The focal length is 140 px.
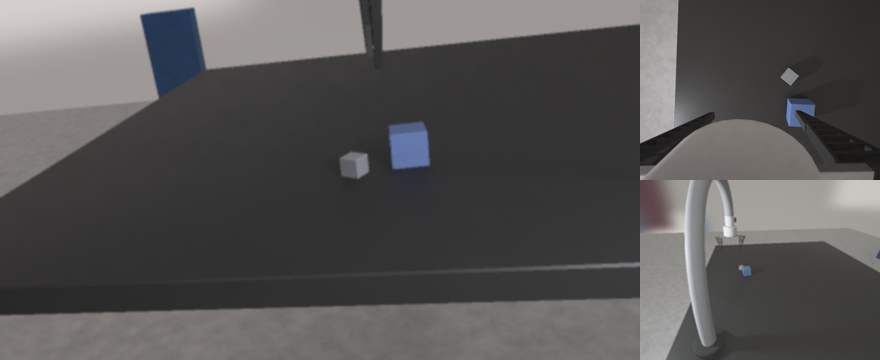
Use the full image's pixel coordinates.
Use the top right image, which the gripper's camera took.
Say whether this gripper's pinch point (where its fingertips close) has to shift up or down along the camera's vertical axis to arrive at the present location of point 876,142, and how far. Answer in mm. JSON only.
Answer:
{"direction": "down", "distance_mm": 79}

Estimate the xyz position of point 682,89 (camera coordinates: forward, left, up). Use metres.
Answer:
(0.285, 0.156, 0.002)

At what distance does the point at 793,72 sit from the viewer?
243 millimetres

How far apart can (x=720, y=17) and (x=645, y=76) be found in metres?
1.275

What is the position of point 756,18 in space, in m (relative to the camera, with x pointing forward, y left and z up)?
(0.253, 0.006, 0.129)

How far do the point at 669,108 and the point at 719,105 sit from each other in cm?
116.7

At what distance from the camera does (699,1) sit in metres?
0.255

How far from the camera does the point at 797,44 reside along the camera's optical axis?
25.6 cm

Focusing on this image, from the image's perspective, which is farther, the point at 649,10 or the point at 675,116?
the point at 649,10

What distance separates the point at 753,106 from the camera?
0.922 feet

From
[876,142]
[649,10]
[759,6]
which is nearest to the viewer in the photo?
[759,6]

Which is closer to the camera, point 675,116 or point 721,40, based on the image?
point 721,40

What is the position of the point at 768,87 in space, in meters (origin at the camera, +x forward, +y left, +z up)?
(0.273, -0.016, 0.005)

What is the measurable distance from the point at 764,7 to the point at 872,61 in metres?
0.216

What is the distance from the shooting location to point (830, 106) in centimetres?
27.1

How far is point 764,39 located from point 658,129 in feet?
4.666

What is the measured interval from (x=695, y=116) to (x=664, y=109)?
1159mm

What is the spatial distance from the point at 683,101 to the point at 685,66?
7.1 centimetres

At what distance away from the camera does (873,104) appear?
0.870 ft

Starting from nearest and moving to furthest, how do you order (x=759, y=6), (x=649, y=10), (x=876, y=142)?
(x=759, y=6), (x=876, y=142), (x=649, y=10)

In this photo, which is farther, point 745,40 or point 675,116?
point 675,116

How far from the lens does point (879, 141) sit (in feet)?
0.907

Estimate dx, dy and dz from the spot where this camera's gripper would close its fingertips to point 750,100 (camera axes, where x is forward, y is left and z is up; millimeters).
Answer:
(134, 14, 4)

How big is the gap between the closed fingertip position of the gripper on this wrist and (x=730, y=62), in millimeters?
155

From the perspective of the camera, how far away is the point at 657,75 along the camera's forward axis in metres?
1.168

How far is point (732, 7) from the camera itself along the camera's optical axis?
0.829 ft
